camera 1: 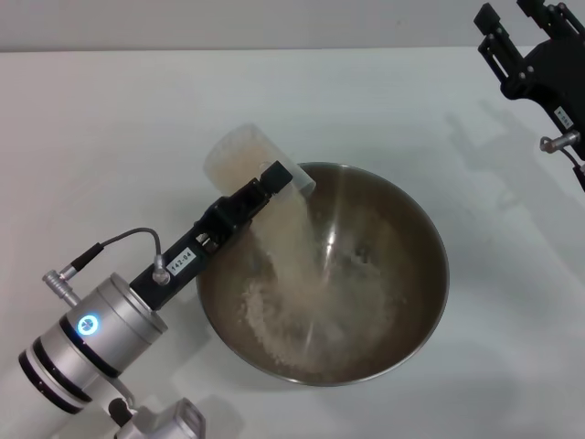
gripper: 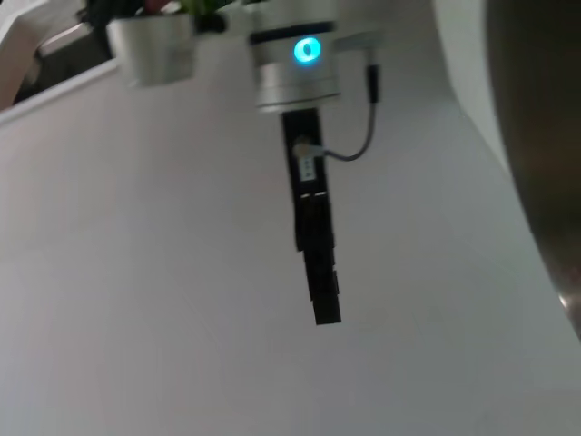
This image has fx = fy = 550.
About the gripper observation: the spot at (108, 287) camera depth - 22 inches
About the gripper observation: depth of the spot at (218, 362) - 21 inches
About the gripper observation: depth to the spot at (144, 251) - 22 inches
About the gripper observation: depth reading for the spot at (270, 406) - 20 inches
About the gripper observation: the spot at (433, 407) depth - 19 inches
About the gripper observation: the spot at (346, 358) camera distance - 20 inches
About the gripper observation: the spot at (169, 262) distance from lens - 22 inches
